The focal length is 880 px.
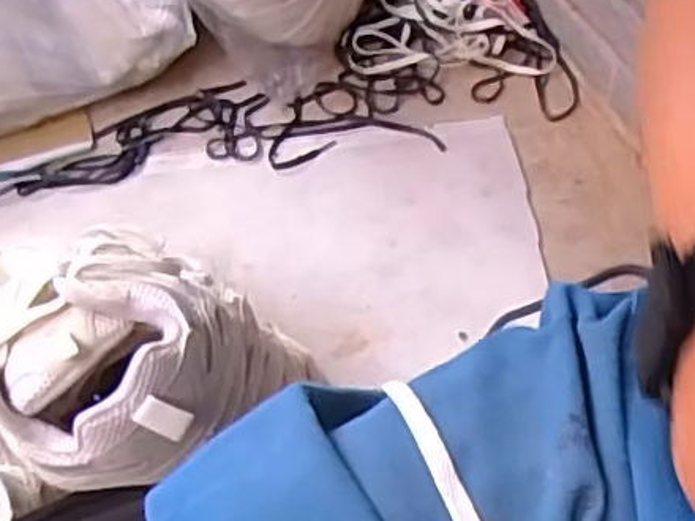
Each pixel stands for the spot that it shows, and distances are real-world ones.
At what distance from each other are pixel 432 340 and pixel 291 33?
368 millimetres

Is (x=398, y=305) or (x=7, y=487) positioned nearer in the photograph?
(x=7, y=487)

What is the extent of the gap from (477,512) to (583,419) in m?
0.047

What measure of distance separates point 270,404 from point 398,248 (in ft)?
1.801

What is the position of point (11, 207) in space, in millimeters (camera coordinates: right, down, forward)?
(-350, -59, 963)

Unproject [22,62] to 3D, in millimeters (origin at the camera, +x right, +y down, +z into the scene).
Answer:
(-344, -215, 964)

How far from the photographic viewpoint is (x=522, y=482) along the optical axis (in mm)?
303

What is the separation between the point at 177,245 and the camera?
2.984ft

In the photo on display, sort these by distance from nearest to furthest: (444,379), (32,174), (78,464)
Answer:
(444,379), (78,464), (32,174)

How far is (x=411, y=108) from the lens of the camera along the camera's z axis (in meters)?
0.972

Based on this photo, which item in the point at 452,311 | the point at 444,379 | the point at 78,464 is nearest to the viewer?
the point at 444,379

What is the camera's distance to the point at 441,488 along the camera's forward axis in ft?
0.984

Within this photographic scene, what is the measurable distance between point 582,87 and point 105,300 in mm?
642

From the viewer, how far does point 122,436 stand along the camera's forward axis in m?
0.490

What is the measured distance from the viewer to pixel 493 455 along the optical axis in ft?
1.017

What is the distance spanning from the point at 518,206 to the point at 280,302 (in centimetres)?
25.5

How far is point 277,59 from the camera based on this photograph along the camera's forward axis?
3.252 ft

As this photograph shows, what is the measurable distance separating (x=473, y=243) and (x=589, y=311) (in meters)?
0.530

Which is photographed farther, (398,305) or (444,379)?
(398,305)

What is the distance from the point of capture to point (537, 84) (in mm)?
993

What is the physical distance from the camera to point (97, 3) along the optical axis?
0.985 metres

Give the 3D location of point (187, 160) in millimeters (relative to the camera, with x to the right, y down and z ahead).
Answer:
(-171, -111, 969)
